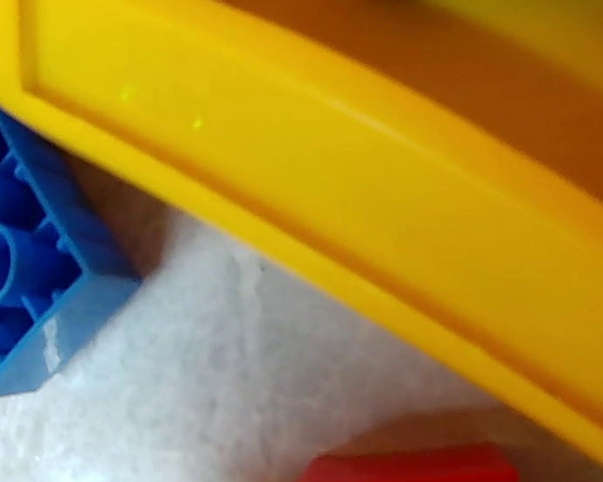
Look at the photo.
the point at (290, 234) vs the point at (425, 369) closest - the point at (290, 234)
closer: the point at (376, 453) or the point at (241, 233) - the point at (241, 233)
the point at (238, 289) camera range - 4.0 in
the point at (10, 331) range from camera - 3.7 in
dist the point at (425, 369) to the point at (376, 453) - 0.6 in
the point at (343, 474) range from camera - 3.1 in
